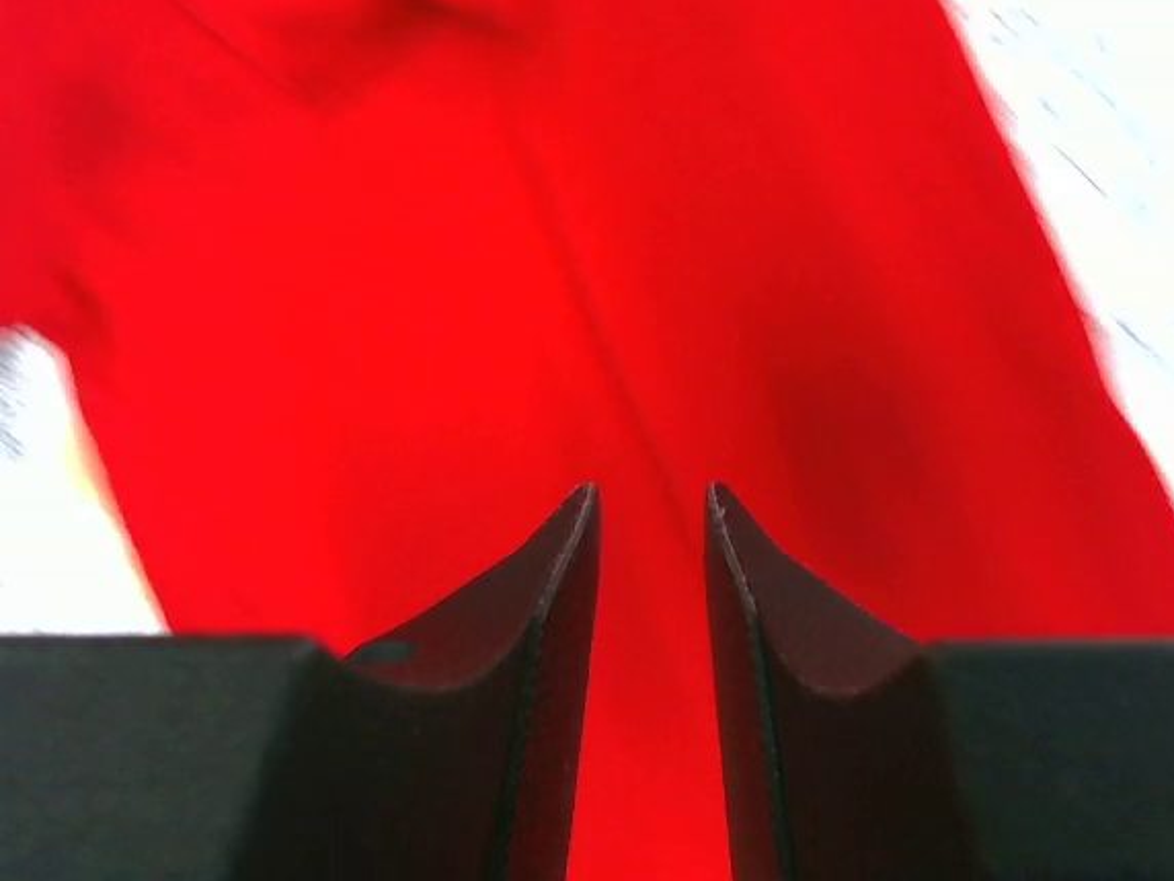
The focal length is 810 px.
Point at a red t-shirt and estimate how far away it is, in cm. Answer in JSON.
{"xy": [432, 214], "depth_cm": 25.5}
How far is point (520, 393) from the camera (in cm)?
25.4
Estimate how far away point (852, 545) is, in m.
0.236
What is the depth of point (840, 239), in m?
0.229
